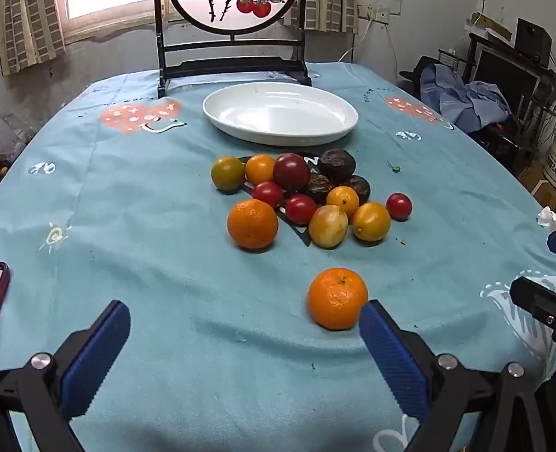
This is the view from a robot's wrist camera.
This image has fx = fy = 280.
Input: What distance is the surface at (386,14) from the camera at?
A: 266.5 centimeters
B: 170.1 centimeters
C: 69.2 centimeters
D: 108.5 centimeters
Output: D
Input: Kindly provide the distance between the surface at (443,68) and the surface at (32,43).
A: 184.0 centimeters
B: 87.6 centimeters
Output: A
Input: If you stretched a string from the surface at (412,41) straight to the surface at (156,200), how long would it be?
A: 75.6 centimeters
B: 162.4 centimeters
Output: B
